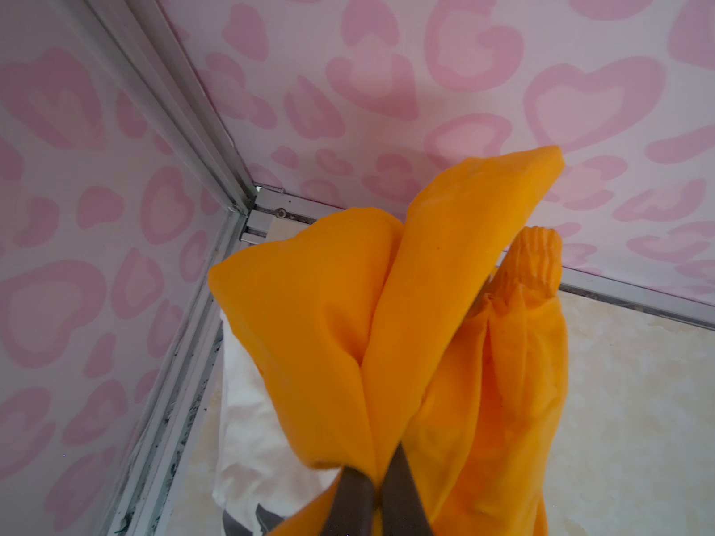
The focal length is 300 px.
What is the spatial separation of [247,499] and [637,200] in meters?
0.387

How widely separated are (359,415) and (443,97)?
193 mm

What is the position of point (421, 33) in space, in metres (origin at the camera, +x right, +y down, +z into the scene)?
(0.036, -0.122, 0.165)

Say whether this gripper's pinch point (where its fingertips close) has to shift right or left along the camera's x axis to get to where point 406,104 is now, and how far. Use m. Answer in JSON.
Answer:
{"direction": "right", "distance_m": 0.030}

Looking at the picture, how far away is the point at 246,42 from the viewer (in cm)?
20.3

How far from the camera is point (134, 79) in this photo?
0.221m

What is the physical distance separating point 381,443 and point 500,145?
214mm

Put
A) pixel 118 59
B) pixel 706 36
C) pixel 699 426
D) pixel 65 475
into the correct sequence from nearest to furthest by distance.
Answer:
pixel 706 36 → pixel 118 59 → pixel 65 475 → pixel 699 426

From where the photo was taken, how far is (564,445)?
0.292 m

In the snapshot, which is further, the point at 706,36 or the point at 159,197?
the point at 159,197

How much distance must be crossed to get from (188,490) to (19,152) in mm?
272

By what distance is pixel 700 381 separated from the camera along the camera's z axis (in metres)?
0.308

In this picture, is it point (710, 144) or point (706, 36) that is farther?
point (710, 144)

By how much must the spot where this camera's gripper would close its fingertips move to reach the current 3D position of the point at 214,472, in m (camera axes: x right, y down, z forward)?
(-0.136, 0.126, 0.192)

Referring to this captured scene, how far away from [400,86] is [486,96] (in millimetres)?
56

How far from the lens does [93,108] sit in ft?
0.687

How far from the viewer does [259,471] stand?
25.6 centimetres

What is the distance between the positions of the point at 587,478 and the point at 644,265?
0.215 m

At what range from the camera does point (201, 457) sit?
0.290 m

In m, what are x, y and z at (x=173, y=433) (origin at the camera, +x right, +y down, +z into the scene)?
(-0.180, 0.153, 0.308)

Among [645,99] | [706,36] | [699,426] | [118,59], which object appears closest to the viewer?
[706,36]

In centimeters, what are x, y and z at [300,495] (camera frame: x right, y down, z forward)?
(-4.5, 17.4, 24.9)

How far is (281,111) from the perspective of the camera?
25.0 cm

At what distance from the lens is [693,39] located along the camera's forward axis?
0.431 ft

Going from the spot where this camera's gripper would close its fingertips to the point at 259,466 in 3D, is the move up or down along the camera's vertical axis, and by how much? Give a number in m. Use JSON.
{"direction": "down", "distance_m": 0.105}

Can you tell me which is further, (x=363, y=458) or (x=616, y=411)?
(x=616, y=411)

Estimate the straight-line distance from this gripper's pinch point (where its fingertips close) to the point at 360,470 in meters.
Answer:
0.024
